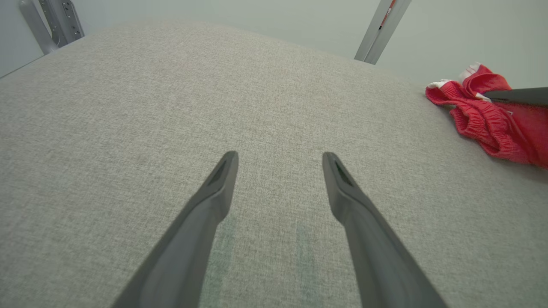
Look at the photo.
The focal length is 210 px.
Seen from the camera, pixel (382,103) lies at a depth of 26.5 cm.
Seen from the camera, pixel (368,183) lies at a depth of 17.4 cm.
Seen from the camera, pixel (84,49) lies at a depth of 24.7 cm.
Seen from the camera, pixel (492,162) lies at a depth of 22.7 cm.
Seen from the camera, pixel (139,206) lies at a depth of 13.2 cm.
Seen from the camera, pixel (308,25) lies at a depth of 63.2 cm.
